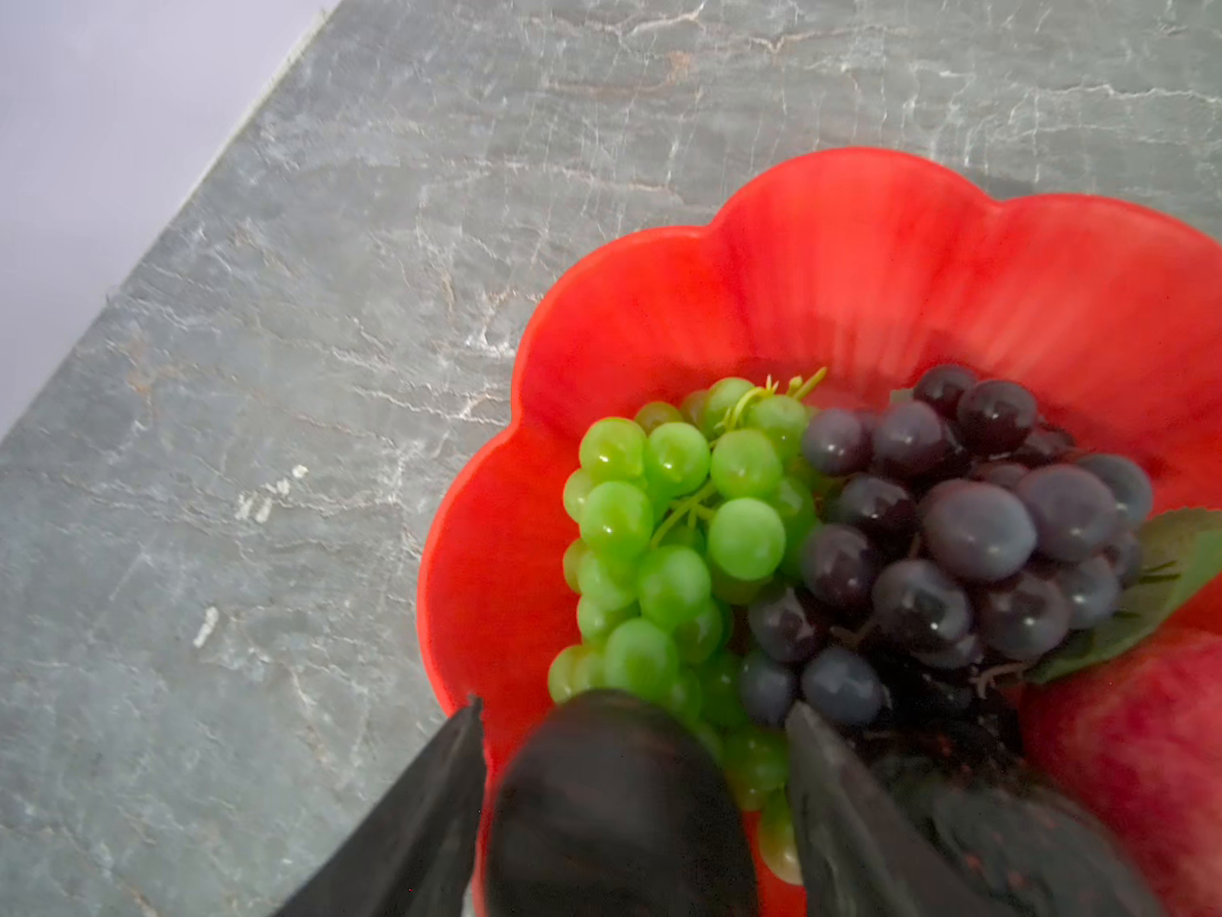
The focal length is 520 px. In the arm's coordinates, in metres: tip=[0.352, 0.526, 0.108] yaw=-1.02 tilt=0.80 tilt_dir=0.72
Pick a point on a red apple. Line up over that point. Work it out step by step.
Red apple: pixel (1194, 737)
Going straight down, the gripper lands at: (647, 710)
Offset right in the image ≈ 0.111 m
Offset up in the image ≈ -0.004 m
Image right, in the arm's axes = (cos(yaw), sin(yaw)) = (cos(-1.02), sin(-1.02)) = (0.523, -0.852)
Image up, in the arm's axes = (-sin(yaw), cos(yaw)) = (0.852, 0.523)
Move = offset right × image right + offset up × image up = 0.111 × (0.523, -0.852) + (-0.004) × (0.852, 0.523) = (0.055, -0.097) m
New position = tip + move = (0.352, 0.526) + (0.055, -0.097) = (0.407, 0.429) m
Length of the move = √(0.055² + (-0.097)²) = 0.112 m
Lined up already (within 0.02 m)? 0.112 ≥ 0.02, so no
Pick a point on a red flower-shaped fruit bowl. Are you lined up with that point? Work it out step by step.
Red flower-shaped fruit bowl: pixel (863, 269)
Going straight down, the gripper lands at: (647, 710)
Offset right in the image ≈ 0.074 m
Offset up in the image ≈ 0.126 m
Image right, in the arm's axes = (cos(yaw), sin(yaw)) = (cos(-1.02), sin(-1.02)) = (0.523, -0.852)
Image up, in the arm's axes = (-sin(yaw), cos(yaw)) = (0.852, 0.523)
Move = offset right × image right + offset up × image up = 0.074 × (0.523, -0.852) + 0.126 × (0.852, 0.523) = (0.146, 0.003) m
New position = tip + move = (0.352, 0.526) + (0.146, 0.003) = (0.498, 0.529) m
Length of the move = √(0.146² + 0.003²) = 0.146 m
Lined up (within 0.02 m)? 0.146 ≥ 0.02, so no
